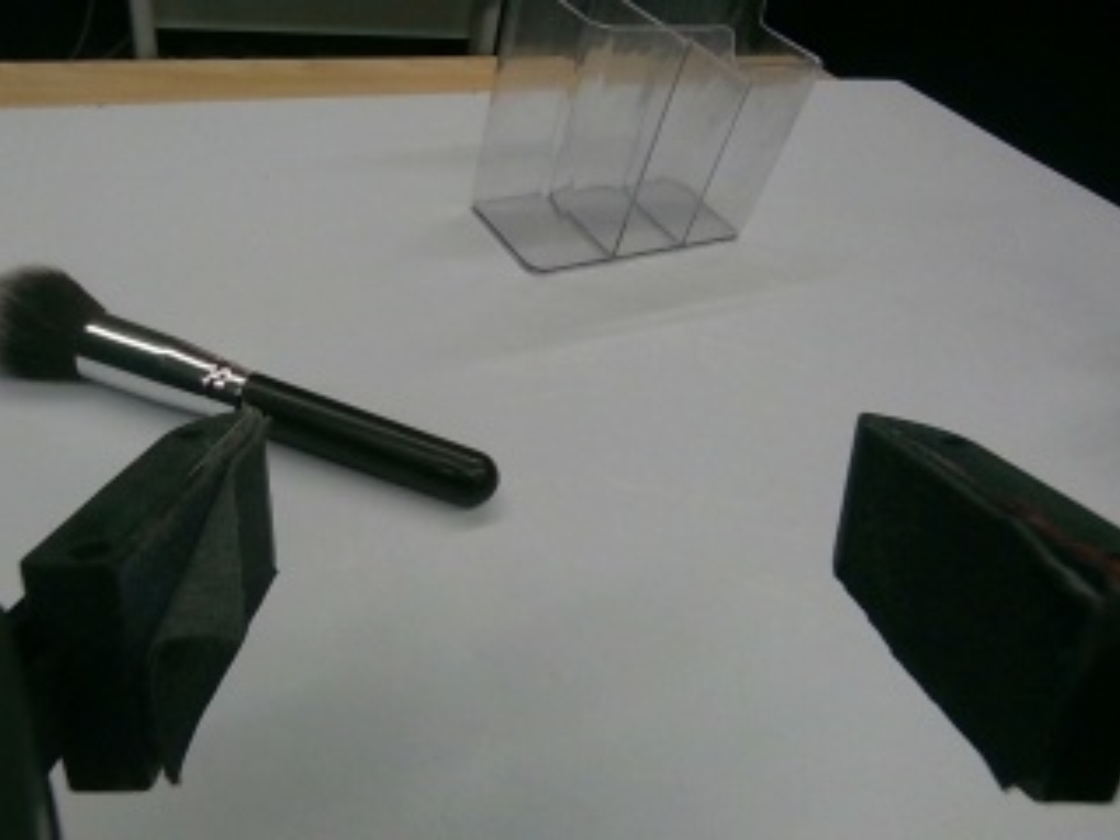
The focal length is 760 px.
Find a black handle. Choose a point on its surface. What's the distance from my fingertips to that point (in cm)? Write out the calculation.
Where the fingertips would meet: pixel (545, 471), depth ≈ 11.4 cm
Black handle: pixel (323, 428), depth ≈ 22.2 cm
Ahead = object depth - fingertip depth = 22.2 - 11.4 = 10.8 cm
Right of the fingertips ≈ -5.5 cm
Down from the fingertips ≈ -0.5 cm
Total distance = sqrt(ahead^2 + right^2 + down^2) = sqrt(10.8^2 + (-5.5)^2 + (-0.5)^2) = 12.1 cm
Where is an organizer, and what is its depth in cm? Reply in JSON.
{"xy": [645, 99], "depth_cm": 28.1}
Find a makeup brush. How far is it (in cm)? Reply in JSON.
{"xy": [50, 334], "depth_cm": 22.1}
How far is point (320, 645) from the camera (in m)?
0.187
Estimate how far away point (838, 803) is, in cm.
18.4
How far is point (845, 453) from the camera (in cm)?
27.7
